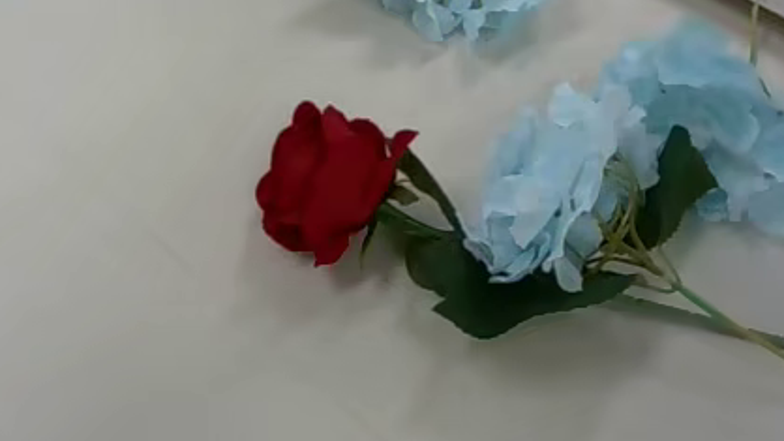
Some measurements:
Estimate the distance from the camera to the red flower at (319, 181). [centimetres] -> 36.6 centimetres.
To grasp the red flower at (319, 181), what opening width is needed in centimetres? -> 6.2 centimetres.
